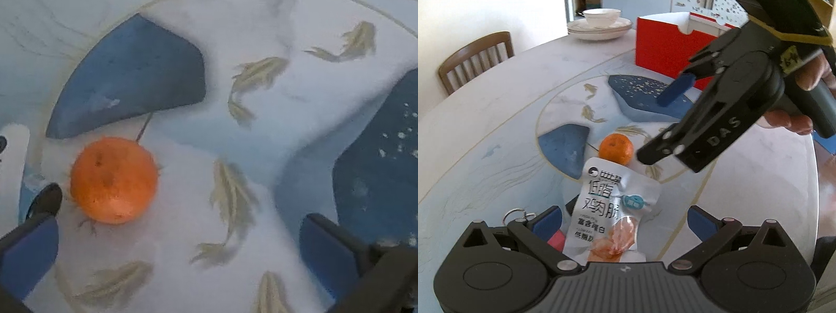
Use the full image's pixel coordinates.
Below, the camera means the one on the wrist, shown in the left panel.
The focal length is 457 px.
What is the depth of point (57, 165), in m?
0.213
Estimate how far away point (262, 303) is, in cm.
17.8
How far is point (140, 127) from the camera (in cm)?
22.5
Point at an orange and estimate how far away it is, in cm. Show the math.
Pixel: (114, 179)
Endpoints: (105, 225), (121, 137)
Apparent span = √((121 − 105)² + (225 − 137)²) = 89 px
True span ≈ 3.7 cm
Distance = focal length × true span ÷ apparent span = 457 × 3.7 ÷ 89 = 19.0 cm
